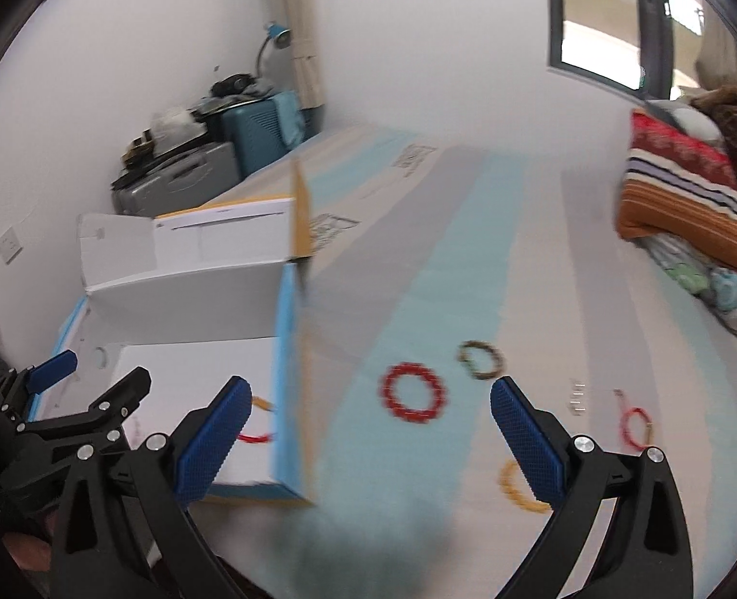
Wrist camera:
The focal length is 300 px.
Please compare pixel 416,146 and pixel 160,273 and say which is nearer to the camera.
pixel 160,273
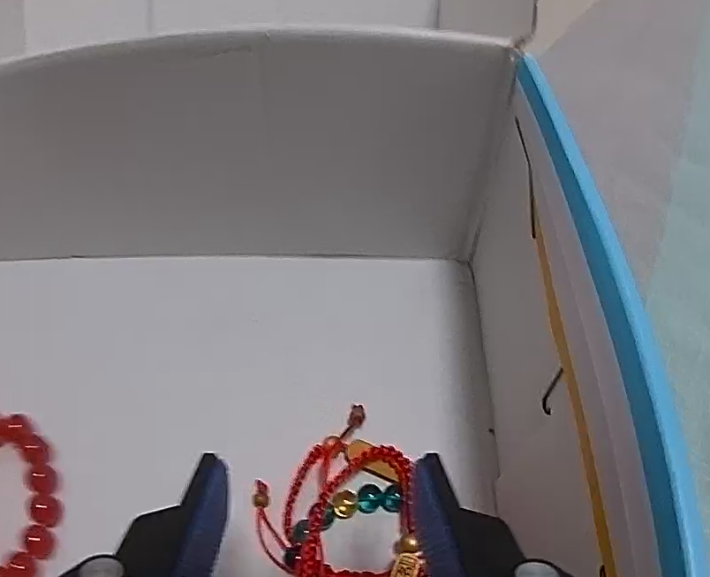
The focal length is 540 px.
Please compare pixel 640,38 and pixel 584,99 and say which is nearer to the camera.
pixel 584,99
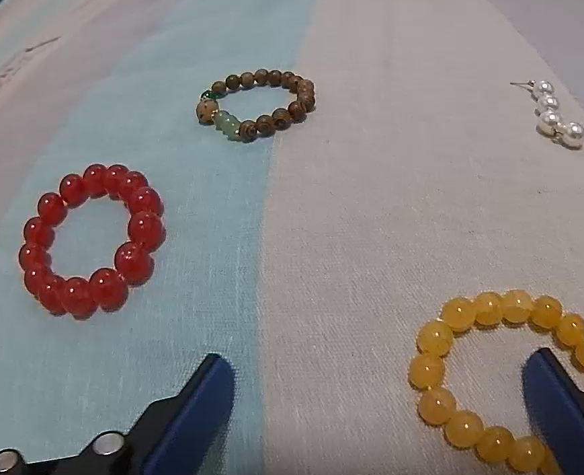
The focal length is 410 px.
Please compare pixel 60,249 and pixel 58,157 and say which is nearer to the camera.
pixel 60,249
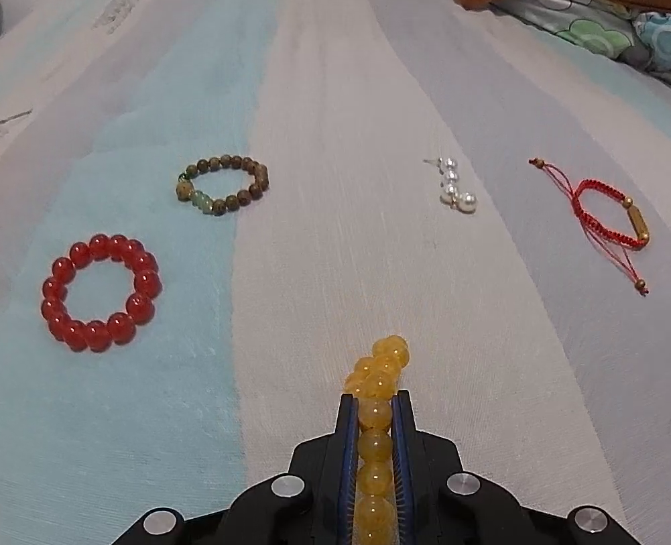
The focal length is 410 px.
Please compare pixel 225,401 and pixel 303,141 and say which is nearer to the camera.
pixel 225,401
